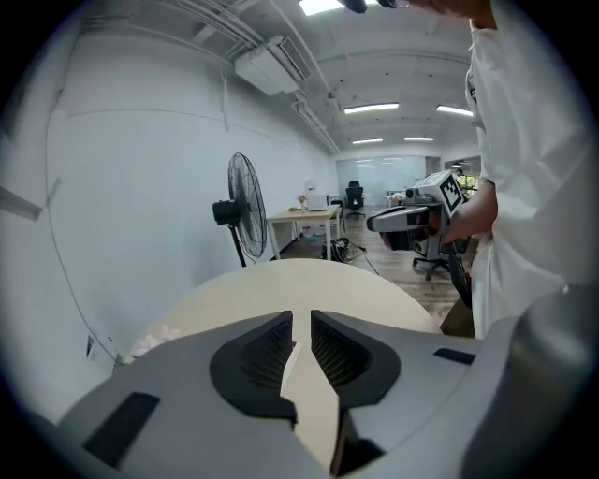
[request] Depth estimate for the spot at pixel [307, 266], please. [cm]
[reply] Approximately 69 centimeters.
[request] I'm wondering how far the spot at pixel [321, 184] is from the spot at pixel [408, 131]. [cm]
[reply] Approximately 441 centimeters.
[request] Depth-wise, which is further back, the spot at pixel [358, 205] or the spot at pixel [321, 184]?
[reply] The spot at pixel [321, 184].
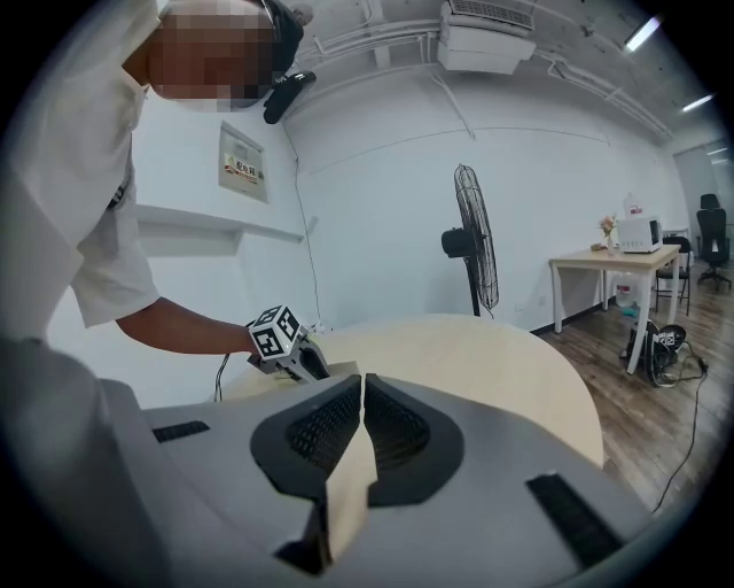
[request] Depth estimate for the spot at pixel [518, 221], please. [cm]
[reply] Approximately 123 centimeters.
[request] I'm wondering how far the spot at pixel [515, 307] is from the spot at pixel [518, 221]. [cm]
[reply] Approximately 80 centimeters.
[request] Depth-wise, which is further back, the spot at pixel [332, 299] or the spot at pixel [255, 226]?
[reply] The spot at pixel [332, 299].
